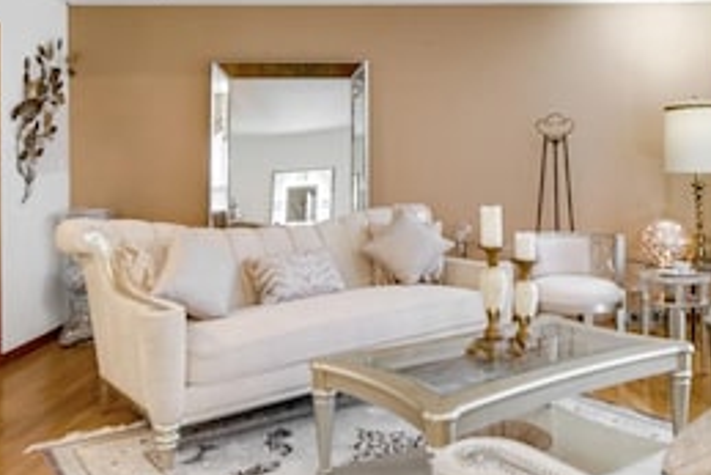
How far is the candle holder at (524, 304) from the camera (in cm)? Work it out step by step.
Edge pixels: (524, 259), (524, 350)
True size ≈ 34.1 cm
Apparent size = 350 - 259 = 91 px
Focal length ≈ 680 px
Depth = focal length * true size / apparent size = 680 * 34.1 / 91 = 254.8 cm
